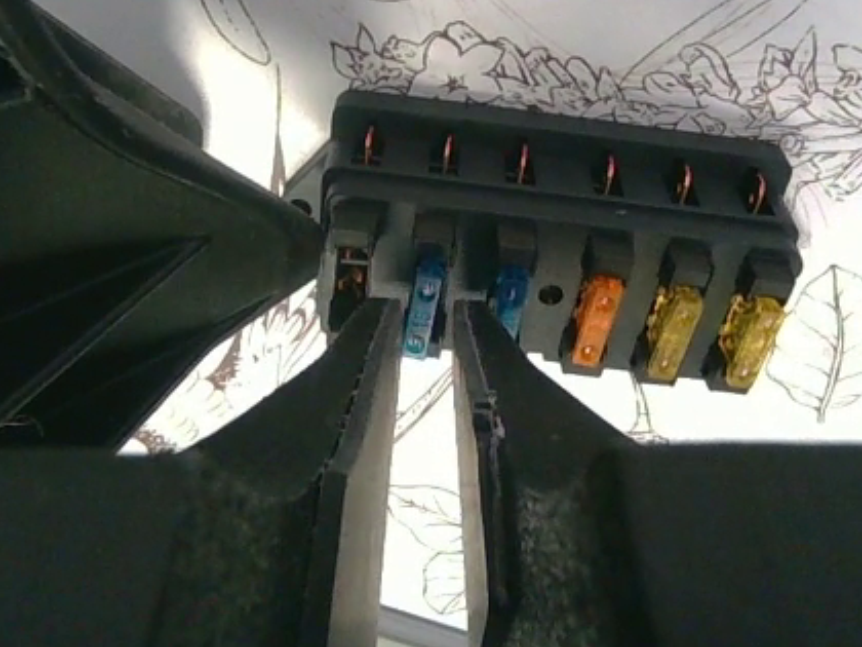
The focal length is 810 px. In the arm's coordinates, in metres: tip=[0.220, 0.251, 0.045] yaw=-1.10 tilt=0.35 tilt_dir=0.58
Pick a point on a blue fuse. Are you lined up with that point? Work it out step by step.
Blue fuse: at (427, 282)
Going straight down, the gripper lands at: (409, 299)
Offset right in the image ≈ 0.003 m
Offset up in the image ≈ 0.004 m
Image right, in the arm's axes = (cos(yaw), sin(yaw)) = (cos(-1.10), sin(-1.10)) = (0.454, -0.891)
Image up, in the arm's axes = (-sin(yaw), cos(yaw)) = (0.891, 0.454)
Move = offset right × image right + offset up × image up = 0.003 × (0.454, -0.891) + 0.004 × (0.891, 0.454) = (0.005, -0.001) m
Target = tip + move = (0.220, 0.251) + (0.005, -0.001) = (0.225, 0.250) m
Distance to move = √(0.005² + (-0.001)²) = 0.005 m
Lined up (within 0.02 m)? 0.005 < 0.02, so yes
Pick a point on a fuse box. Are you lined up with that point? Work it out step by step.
Fuse box: at (624, 247)
Going straight down, the gripper lands at: (409, 299)
Offset right in the image ≈ 0.041 m
Offset up in the image ≈ 0.010 m
Image right, in the arm's axes = (cos(yaw), sin(yaw)) = (cos(-1.10), sin(-1.10)) = (0.454, -0.891)
Image up, in the arm's axes = (-sin(yaw), cos(yaw)) = (0.891, 0.454)
Move = offset right × image right + offset up × image up = 0.041 × (0.454, -0.891) + 0.010 × (0.891, 0.454) = (0.028, -0.032) m
Target = tip + move = (0.220, 0.251) + (0.028, -0.032) = (0.248, 0.219) m
Distance to move = √(0.028² + (-0.032)²) = 0.043 m
Lined up (within 0.02 m)? 0.043 ≥ 0.02, so no
